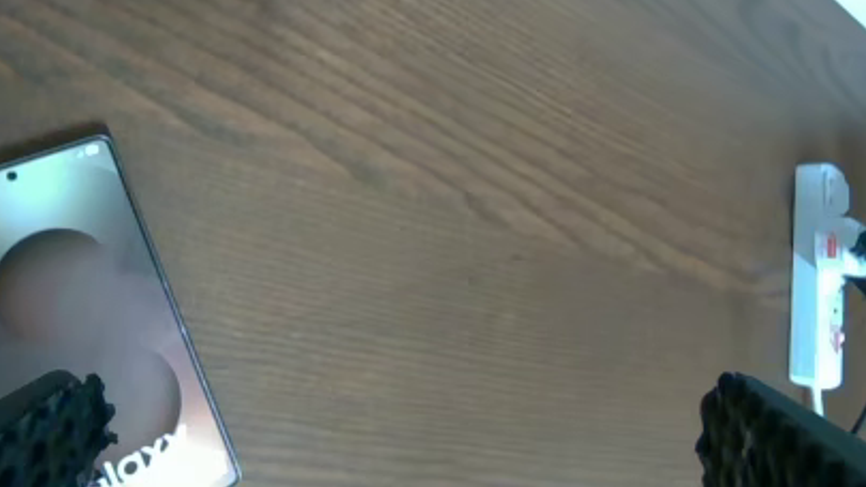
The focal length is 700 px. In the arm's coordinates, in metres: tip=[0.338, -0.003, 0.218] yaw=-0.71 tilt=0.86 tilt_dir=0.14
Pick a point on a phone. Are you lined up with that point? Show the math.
Phone: at (26, 233)
Where the gripper would land if lowered straight down: (54, 317)
Offset right in the picture ≈ -0.013 m
Offset up in the picture ≈ 0.031 m
Picture right, in the arm's axes = (cos(yaw), sin(yaw)) = (cos(-0.71), sin(-0.71)) = (0.758, -0.652)
Picture up, in the arm's axes = (-sin(yaw), cos(yaw)) = (0.652, 0.758)
Move = offset right · picture right + offset up · picture up = -0.013 · (0.758, -0.652) + 0.031 · (0.652, 0.758) = (0.010, 0.032) m
Target = tip + move = (0.338, -0.003) + (0.010, 0.032) = (0.348, 0.029) m
Length of the move = √(0.010² + 0.032²) = 0.034 m
Lined up (within 0.02 m)? 0.034 ≥ 0.02, so no
